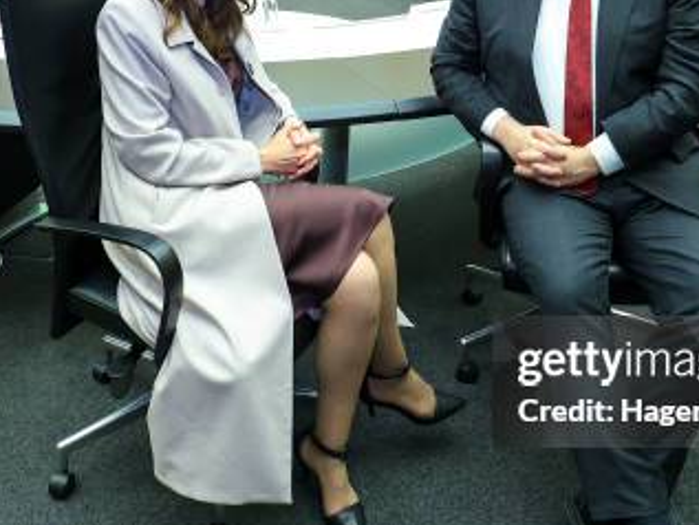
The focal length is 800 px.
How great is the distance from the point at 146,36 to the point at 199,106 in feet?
0.52

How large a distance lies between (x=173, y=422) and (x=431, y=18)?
172 cm

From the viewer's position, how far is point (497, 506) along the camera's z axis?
1.71 metres

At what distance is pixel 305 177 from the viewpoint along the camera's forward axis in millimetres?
1697

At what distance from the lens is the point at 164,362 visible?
4.54 feet

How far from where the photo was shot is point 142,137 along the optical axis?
142 cm

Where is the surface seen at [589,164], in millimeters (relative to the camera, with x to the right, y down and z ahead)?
(517, -212, 1697)

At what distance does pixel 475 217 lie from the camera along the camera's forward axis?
2924 millimetres

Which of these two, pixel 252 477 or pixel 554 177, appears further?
pixel 554 177

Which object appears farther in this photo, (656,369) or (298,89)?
(298,89)

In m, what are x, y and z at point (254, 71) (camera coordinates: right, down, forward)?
(-0.20, -0.40, 1.67)

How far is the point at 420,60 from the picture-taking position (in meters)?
2.13

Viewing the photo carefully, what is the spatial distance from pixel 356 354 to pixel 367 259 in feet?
0.60

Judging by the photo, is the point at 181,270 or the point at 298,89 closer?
the point at 181,270

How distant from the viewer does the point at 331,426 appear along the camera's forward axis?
162 centimetres

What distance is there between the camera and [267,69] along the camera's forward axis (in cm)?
205

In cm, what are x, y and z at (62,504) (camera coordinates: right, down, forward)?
(-59, 50, 170)

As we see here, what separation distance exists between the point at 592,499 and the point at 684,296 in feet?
1.44

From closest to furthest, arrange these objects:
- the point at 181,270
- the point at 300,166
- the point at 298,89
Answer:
the point at 181,270 → the point at 300,166 → the point at 298,89

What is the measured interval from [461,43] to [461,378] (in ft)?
2.79

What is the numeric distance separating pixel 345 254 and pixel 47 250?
151 centimetres

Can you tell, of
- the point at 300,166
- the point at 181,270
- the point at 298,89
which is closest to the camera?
the point at 181,270

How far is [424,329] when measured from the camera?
2293 mm
